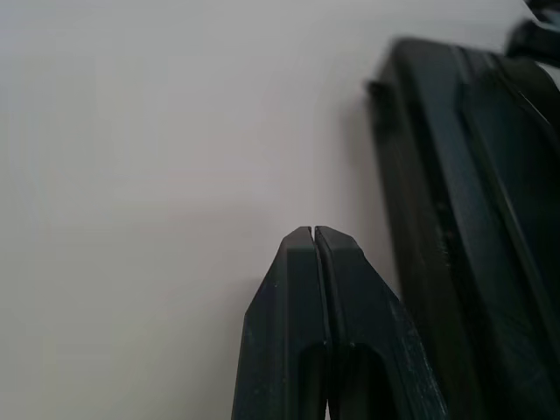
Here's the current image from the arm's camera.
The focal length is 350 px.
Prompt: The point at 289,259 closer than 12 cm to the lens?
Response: yes

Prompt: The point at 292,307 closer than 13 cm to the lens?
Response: yes

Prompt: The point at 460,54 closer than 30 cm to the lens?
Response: yes

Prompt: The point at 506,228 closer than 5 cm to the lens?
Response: no

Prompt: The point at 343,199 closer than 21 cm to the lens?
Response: yes

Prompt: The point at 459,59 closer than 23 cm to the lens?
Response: yes

